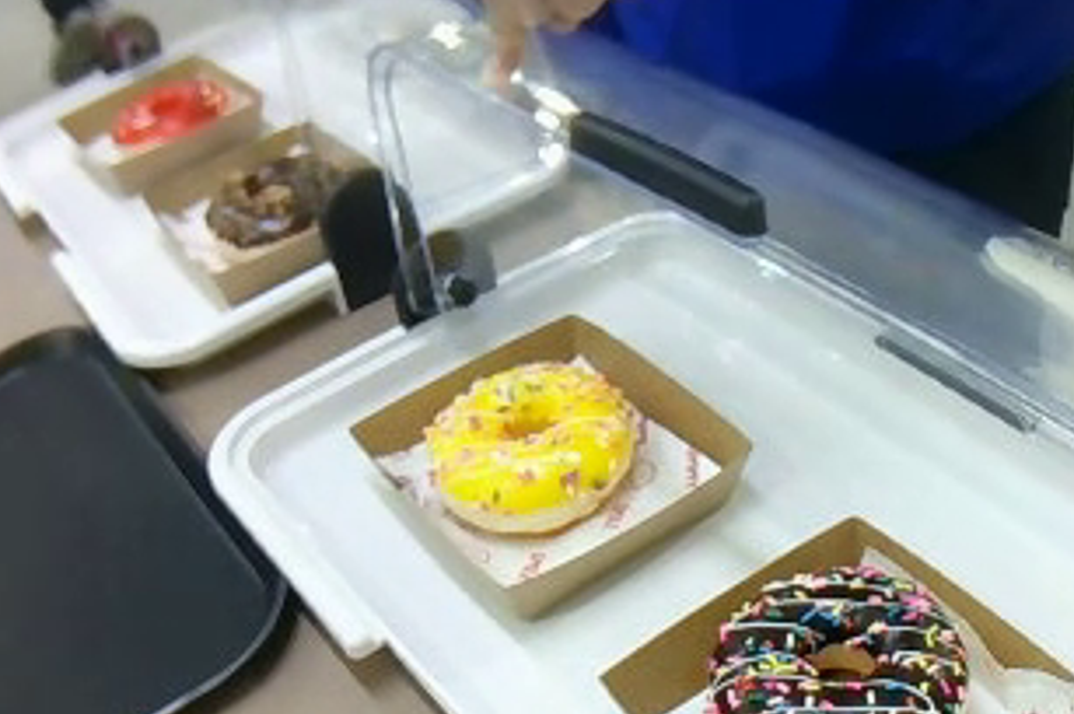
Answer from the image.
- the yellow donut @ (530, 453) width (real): 9.3 cm.
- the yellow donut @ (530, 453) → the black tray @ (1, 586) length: 27.8 cm.
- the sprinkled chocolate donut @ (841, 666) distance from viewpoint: 44.5 cm.
